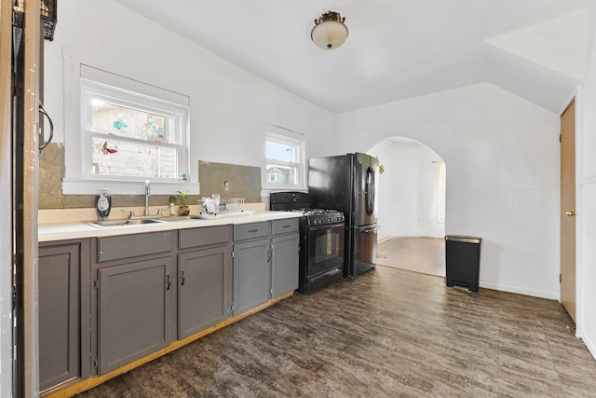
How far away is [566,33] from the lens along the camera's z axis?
88.2 inches

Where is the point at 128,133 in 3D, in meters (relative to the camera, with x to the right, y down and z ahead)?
(-1.55, -0.59, 2.44)

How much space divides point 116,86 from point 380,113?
3.71m

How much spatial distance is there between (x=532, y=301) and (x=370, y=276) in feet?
6.05

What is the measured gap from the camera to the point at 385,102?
4363 millimetres

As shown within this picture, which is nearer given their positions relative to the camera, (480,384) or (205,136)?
(480,384)

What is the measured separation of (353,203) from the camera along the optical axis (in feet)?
12.7

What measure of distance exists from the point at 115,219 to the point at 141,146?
729 mm

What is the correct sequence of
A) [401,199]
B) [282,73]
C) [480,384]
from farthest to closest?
[401,199] > [282,73] > [480,384]

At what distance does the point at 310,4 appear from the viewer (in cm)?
211

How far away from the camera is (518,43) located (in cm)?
243

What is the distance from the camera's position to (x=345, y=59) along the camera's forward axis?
118 inches

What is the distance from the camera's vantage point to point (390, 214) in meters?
7.40

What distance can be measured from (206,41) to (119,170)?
1.53 m

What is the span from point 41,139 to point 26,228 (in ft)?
3.37

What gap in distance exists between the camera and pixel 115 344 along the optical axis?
1699 mm

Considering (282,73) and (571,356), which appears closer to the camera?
(571,356)

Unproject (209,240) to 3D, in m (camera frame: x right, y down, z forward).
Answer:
(-0.74, 0.34, 2.21)

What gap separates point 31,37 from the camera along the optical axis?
63cm

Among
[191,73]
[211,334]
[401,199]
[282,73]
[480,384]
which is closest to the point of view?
[480,384]

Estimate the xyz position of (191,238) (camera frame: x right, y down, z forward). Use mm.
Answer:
(-833, 305, 2088)

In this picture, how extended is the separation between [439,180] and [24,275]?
26.5 feet

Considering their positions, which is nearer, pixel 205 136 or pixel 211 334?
pixel 211 334
